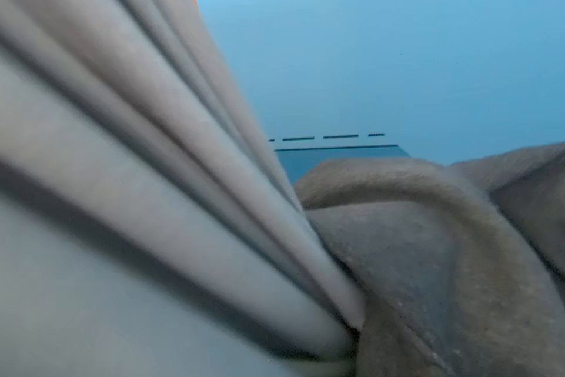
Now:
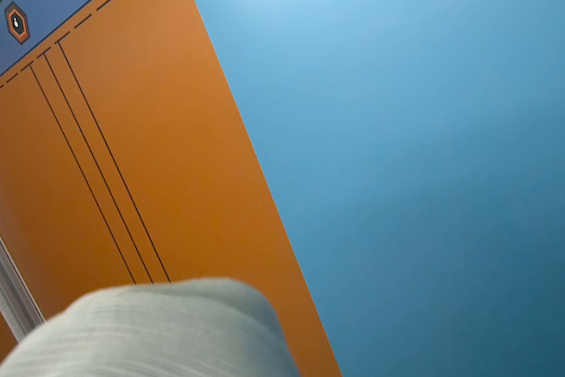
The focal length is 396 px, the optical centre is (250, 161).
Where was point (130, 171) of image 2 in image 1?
out of view
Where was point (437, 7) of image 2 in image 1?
out of view
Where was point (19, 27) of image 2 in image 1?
out of view
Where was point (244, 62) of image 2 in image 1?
out of view
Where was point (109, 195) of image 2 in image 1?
out of view
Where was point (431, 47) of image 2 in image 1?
out of view
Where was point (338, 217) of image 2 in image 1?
out of view
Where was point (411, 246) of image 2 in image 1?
out of view
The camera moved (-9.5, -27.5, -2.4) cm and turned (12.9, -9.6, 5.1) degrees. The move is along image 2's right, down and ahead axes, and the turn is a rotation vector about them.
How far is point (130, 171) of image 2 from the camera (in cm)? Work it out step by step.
Match in image 1: out of view, so can't triangulate
Estimated depth ~ 48.9 cm
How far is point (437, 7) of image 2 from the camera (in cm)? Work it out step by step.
Match in image 1: out of view, so can't triangulate
Estimated depth ~ 26.9 cm
